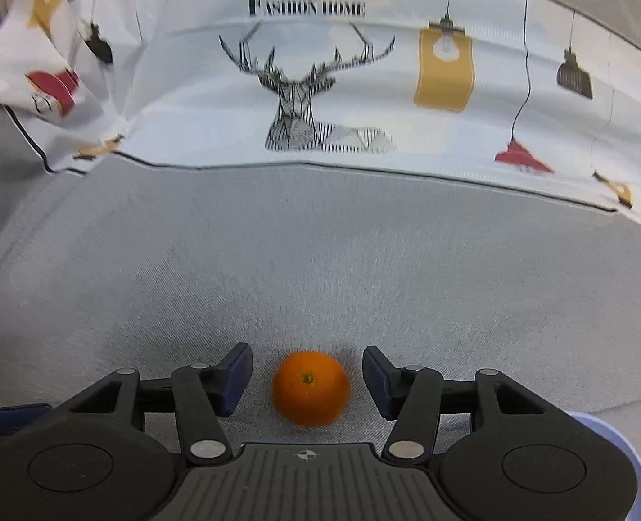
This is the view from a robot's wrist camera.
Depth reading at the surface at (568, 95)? roughly 28.5 cm
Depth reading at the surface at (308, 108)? roughly 33.7 cm
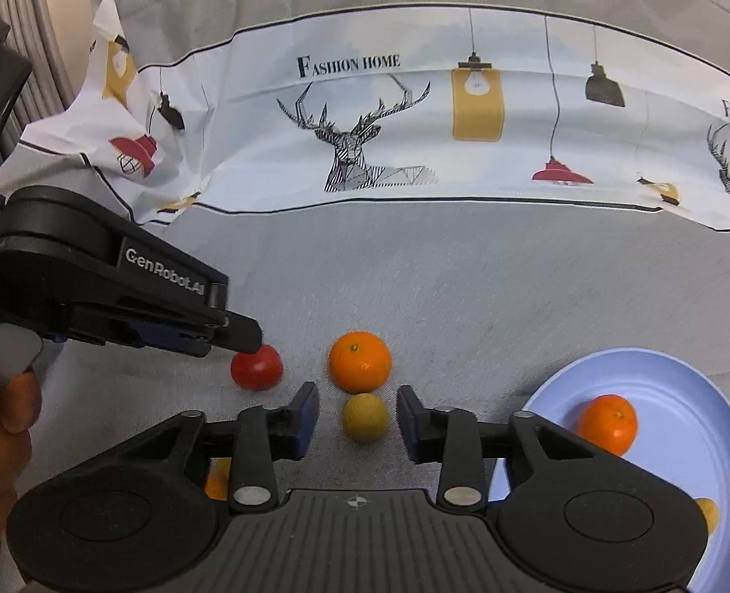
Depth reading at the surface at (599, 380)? roughly 18.2 cm
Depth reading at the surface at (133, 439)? roughly 6.9 cm
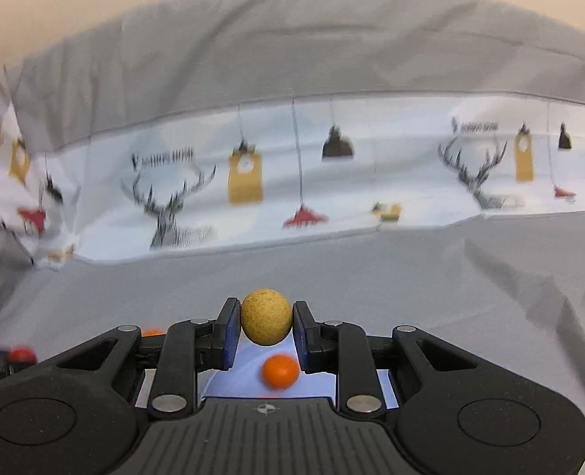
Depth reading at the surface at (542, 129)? roughly 58.3 cm
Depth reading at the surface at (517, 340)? roughly 32.4 cm
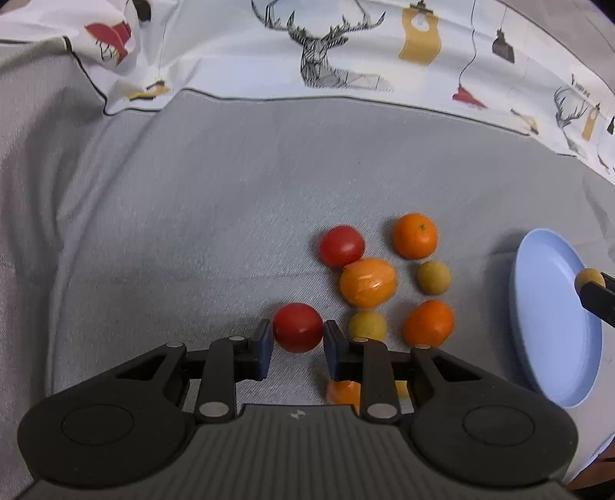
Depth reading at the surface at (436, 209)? roughly 25.3 cm
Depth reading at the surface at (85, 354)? roughly 15.7 cm
